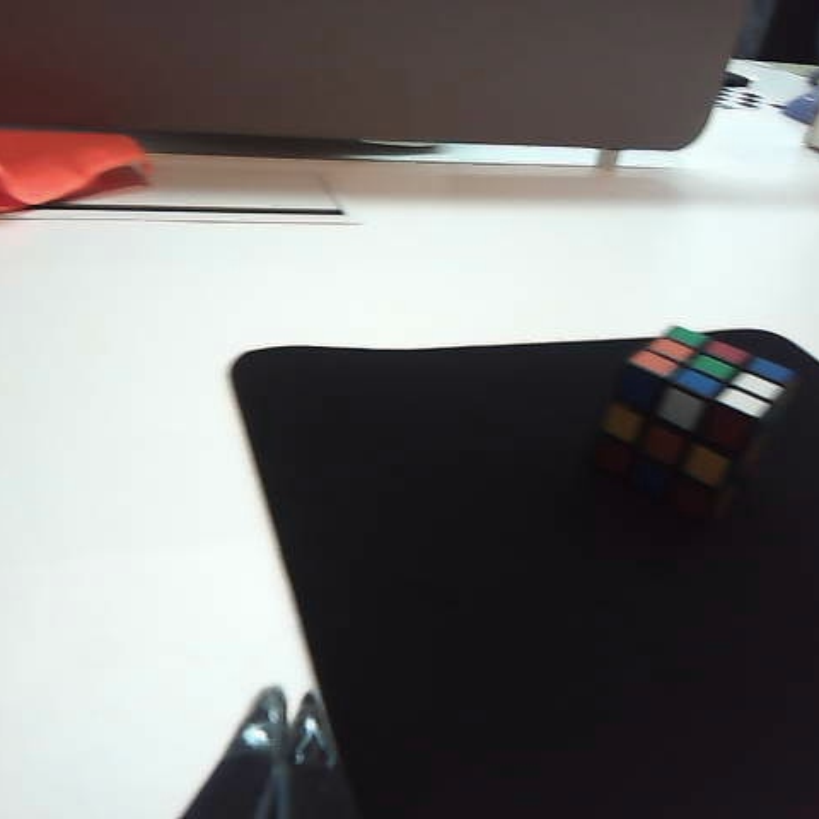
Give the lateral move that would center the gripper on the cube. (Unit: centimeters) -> Estimate: 14.3 centimeters right.
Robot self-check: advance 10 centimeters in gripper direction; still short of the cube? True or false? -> true
